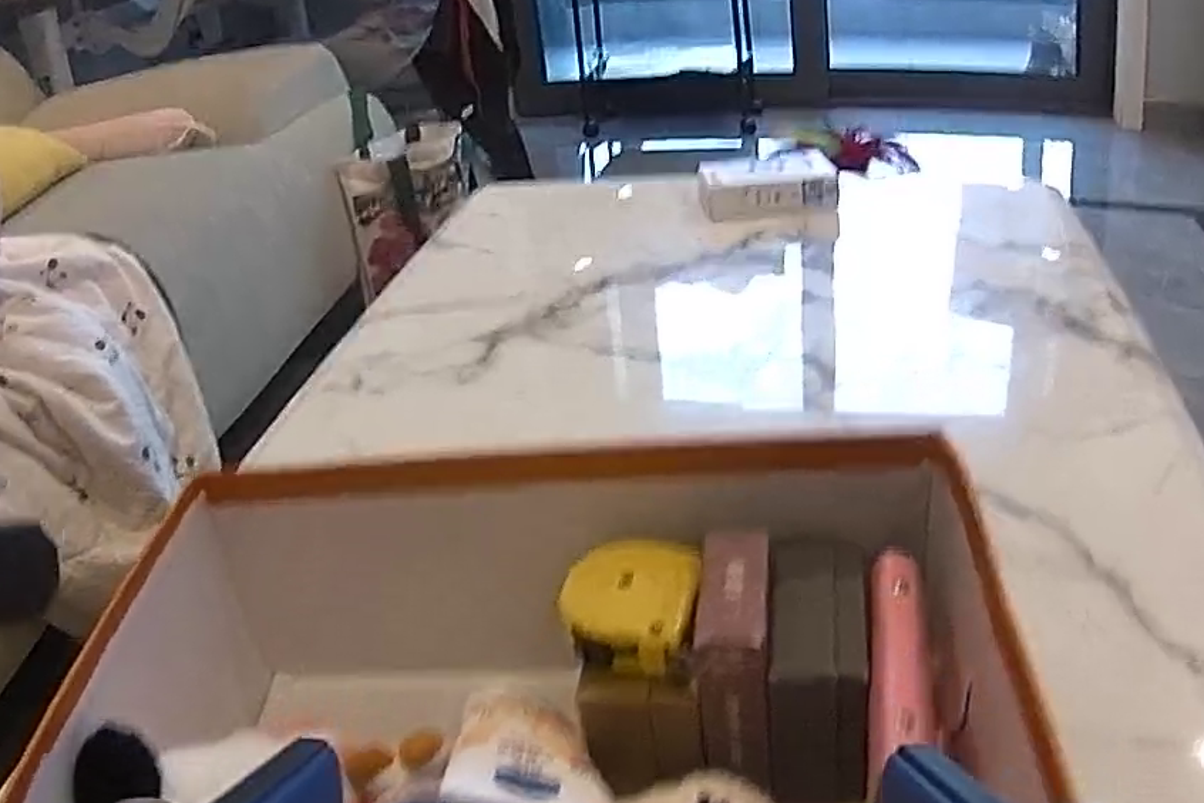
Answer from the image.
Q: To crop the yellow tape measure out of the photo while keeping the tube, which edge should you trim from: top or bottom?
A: top
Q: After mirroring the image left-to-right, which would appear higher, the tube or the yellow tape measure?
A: the yellow tape measure
